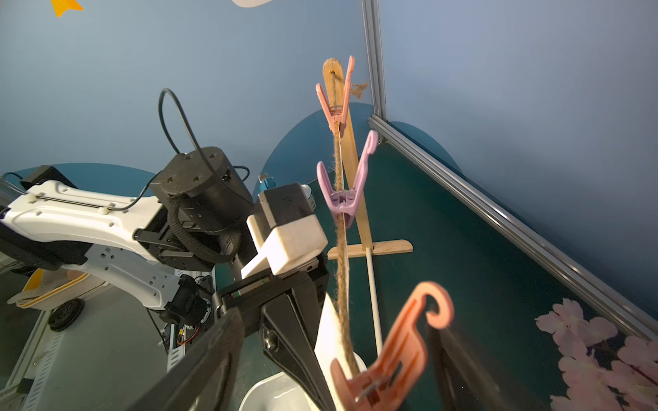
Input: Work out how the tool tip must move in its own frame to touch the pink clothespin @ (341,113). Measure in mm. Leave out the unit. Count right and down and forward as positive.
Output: (10, -52, 171)
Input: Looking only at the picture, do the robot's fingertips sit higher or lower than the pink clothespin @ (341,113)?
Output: Lower
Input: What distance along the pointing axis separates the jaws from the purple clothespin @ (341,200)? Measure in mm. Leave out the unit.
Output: 71
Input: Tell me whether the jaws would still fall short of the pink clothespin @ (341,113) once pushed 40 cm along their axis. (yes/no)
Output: No
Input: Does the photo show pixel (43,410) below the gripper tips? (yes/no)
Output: Yes
